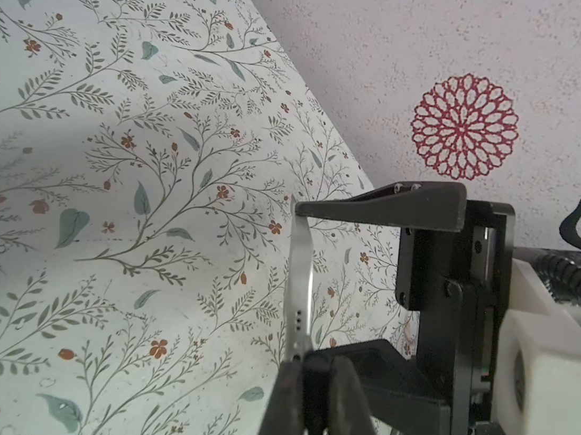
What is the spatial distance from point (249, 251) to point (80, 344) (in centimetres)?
15.8

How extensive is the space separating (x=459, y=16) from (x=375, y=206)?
1.630 feet

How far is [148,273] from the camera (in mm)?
310

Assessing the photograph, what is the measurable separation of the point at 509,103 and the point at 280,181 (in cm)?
38.7

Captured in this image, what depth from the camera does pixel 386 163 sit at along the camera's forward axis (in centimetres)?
67.7

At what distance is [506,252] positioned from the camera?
0.538 ft

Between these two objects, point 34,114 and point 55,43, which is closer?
point 34,114

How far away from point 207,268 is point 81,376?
117 mm

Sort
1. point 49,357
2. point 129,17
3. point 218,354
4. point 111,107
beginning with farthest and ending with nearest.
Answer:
point 129,17 → point 111,107 → point 218,354 → point 49,357

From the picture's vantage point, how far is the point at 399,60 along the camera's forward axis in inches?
23.13

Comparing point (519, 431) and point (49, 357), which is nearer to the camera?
point (519, 431)

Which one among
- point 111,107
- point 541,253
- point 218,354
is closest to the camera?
point 541,253

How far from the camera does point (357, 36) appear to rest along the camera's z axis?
2.011ft

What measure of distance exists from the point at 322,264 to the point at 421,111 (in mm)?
342

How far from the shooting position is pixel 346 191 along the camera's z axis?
53.6 centimetres

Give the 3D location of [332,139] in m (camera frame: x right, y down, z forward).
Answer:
(0.069, -0.121, 0.567)

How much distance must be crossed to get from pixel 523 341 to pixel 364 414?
0.07m

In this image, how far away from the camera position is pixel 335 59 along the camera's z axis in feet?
2.14

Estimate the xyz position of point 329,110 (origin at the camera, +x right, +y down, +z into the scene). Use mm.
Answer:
(80, -206, 700)

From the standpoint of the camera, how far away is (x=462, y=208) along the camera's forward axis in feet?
0.51

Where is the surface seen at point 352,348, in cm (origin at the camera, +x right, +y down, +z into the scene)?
(3.8, 7.3, 22.0)

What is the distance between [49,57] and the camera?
0.33m

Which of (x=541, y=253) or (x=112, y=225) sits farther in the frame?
(x=112, y=225)
